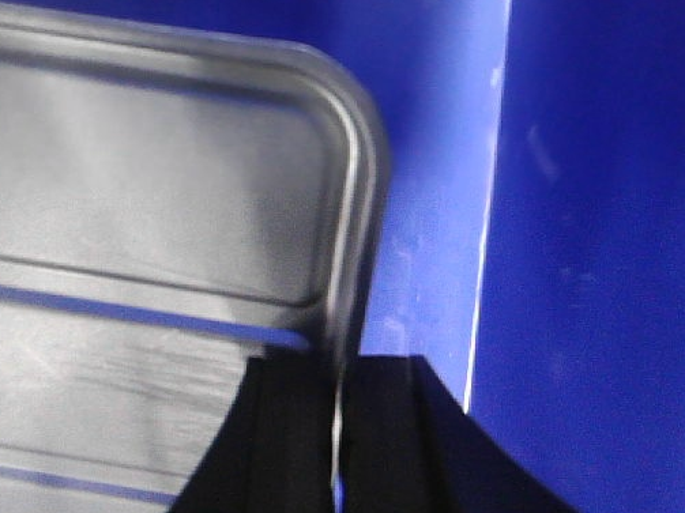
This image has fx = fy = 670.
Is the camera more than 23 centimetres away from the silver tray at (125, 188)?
Nope.

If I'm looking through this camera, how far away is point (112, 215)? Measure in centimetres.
Roughly 12 centimetres.

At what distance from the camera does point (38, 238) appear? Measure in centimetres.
It's about 12 centimetres away.

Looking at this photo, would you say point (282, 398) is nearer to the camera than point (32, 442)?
Yep.

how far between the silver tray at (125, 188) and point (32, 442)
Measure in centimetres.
Around 6 centimetres, point to point.

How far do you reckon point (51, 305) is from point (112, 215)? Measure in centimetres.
Around 2 centimetres.

